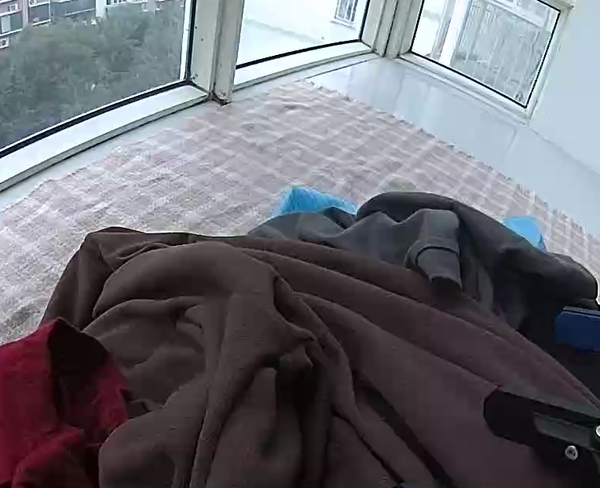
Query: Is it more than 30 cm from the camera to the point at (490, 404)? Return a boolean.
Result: False
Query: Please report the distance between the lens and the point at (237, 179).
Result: 58.4 cm.
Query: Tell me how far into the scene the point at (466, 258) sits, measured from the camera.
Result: 23.9 cm.
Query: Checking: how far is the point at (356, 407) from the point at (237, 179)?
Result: 44.4 cm.
